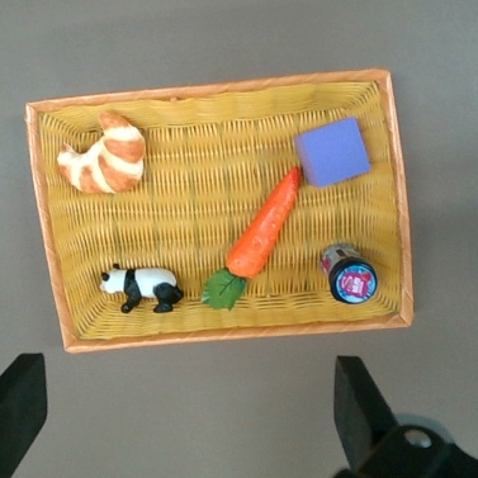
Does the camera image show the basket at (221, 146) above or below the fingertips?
Above
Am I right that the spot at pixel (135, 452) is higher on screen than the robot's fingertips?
Nope
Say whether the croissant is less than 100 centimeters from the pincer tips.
Yep
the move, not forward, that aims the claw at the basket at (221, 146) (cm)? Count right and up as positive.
(+1.0, +8.8)
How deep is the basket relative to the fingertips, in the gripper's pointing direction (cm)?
43.6
